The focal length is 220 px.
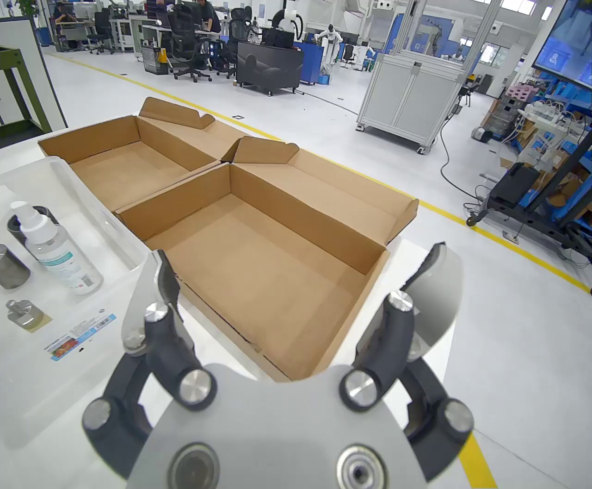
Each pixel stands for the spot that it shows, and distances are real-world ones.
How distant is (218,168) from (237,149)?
5.4 cm

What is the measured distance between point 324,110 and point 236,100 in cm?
137.2

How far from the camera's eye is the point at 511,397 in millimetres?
842

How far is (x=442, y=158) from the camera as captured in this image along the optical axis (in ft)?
8.794

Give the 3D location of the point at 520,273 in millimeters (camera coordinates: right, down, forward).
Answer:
(1618, 242, 1389)

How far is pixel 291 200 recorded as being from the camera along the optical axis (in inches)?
15.24

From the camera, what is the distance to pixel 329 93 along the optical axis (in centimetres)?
450.4

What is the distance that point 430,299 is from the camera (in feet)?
0.272

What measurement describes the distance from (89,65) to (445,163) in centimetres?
596.0

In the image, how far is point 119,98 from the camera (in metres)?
2.529

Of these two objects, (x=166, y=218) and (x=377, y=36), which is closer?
(x=166, y=218)

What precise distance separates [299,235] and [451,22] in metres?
4.100

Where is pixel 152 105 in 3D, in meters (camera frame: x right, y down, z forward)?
(-0.346, -0.345, 0.556)

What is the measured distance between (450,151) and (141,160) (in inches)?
148.70

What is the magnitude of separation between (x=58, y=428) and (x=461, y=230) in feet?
7.089

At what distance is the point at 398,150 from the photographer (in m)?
2.616

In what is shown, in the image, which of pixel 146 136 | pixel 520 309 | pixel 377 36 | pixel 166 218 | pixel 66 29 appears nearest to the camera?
pixel 166 218

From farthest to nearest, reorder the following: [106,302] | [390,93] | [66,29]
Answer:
[66,29]
[390,93]
[106,302]

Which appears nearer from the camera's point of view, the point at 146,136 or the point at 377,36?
the point at 146,136

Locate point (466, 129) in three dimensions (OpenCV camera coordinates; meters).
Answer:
(3.609, -2.159, 4.109)

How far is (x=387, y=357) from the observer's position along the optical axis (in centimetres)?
6.8

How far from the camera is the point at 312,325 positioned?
0.978ft

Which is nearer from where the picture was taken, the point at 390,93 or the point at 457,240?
the point at 457,240
